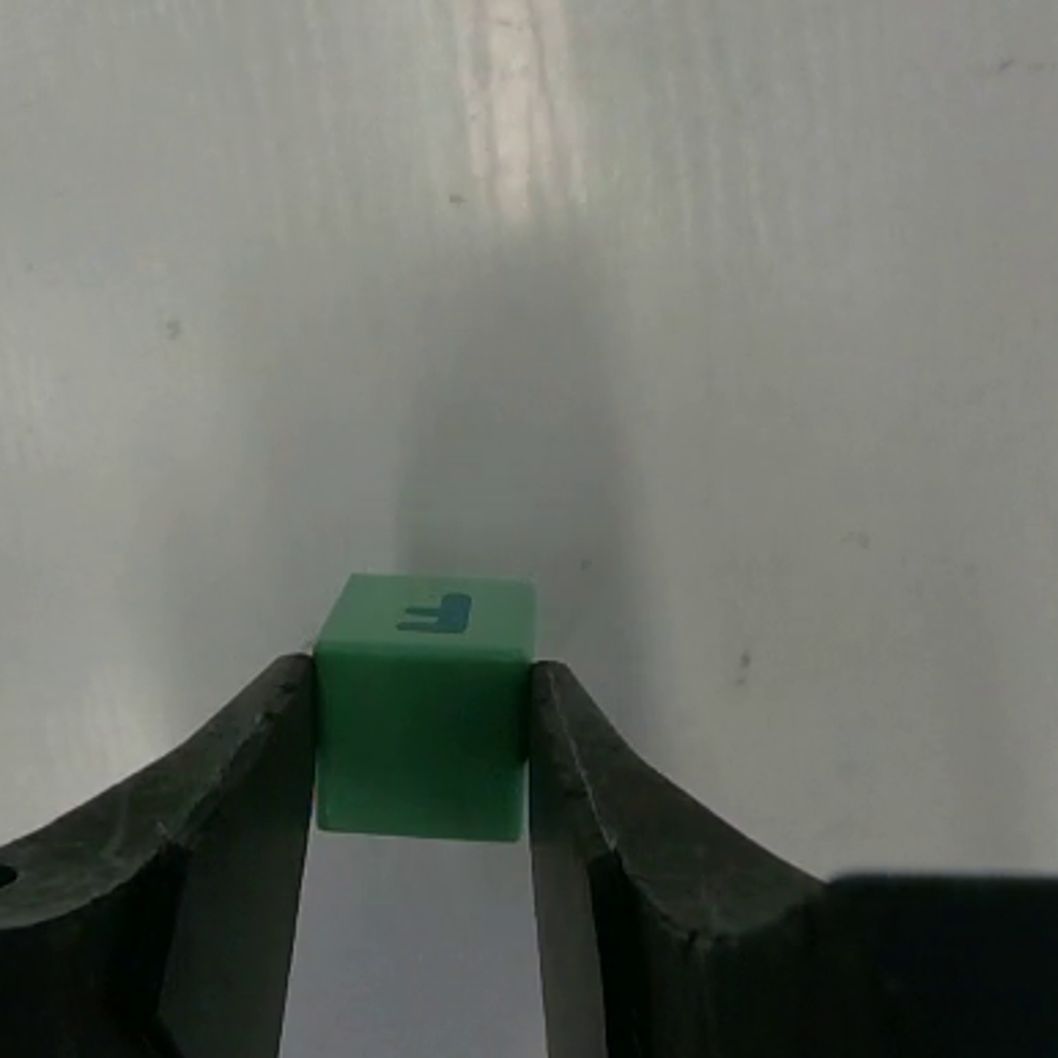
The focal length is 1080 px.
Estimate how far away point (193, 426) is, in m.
0.182
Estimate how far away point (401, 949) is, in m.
0.205
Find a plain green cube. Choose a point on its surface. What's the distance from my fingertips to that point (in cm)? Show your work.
Where the fingertips would meet: pixel (420, 684), depth ≈ 14.9 cm
Plain green cube: pixel (423, 656), depth ≈ 14.3 cm
Ahead = object depth − fingertip depth = 14.3 − 14.9 = -0.6 cm
Right of the fingertips ≈ 0.1 cm
Down from the fingertips ≈ -0.4 cm
Straight-line distance = √(ahead² + right² + down²) = √((-0.6)² + 0.1² + (-0.4)²) = 0.7 cm
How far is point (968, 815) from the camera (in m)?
0.197
